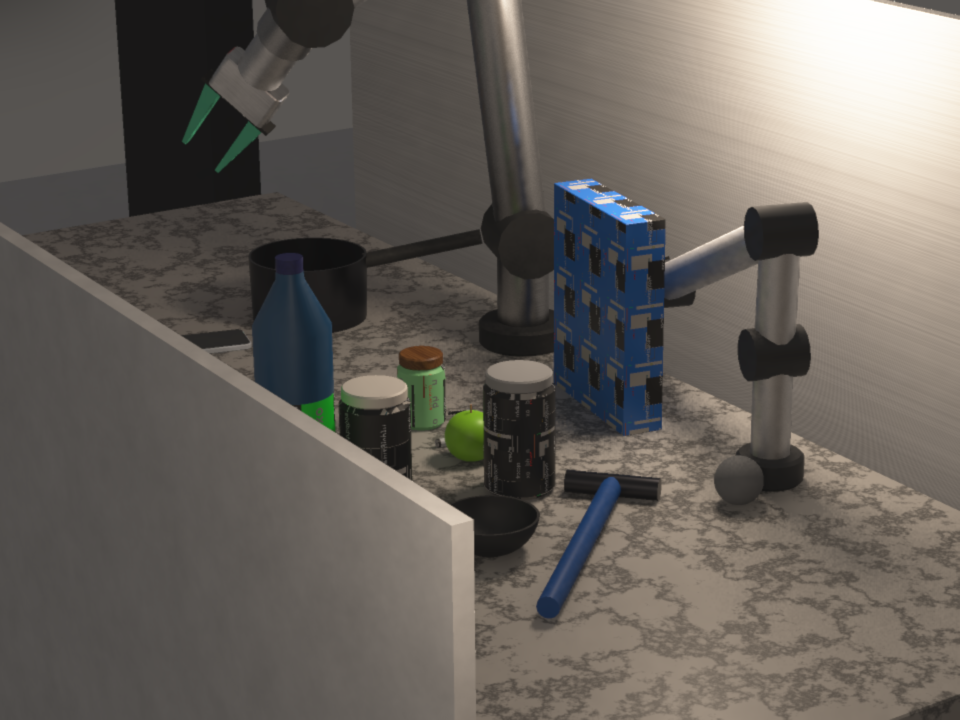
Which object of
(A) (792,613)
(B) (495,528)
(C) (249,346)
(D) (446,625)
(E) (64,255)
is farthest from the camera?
(E) (64,255)

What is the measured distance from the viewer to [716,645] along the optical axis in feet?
7.089

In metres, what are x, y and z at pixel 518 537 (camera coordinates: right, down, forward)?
(0.041, 0.191, 2.332)

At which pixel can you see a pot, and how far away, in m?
(347, 273), 3.063 m

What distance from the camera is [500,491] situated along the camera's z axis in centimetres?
250.5

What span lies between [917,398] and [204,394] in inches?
42.60

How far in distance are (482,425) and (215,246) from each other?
40.40 inches

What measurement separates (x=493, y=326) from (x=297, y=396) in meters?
0.663

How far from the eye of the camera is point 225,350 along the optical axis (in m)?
3.003

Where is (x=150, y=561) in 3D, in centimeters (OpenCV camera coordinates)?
(-33.6, 20.6, 221.2)

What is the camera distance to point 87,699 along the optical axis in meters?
2.463

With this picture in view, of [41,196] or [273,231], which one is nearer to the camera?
[273,231]

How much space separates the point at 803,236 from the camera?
7.952ft

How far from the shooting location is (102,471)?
228.0cm

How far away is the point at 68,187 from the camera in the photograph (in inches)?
278.45

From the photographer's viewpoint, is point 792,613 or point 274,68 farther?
point 274,68

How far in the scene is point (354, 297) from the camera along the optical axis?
3087mm

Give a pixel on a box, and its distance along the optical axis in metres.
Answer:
[609,304], 2.676 metres

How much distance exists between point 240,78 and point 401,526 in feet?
3.680
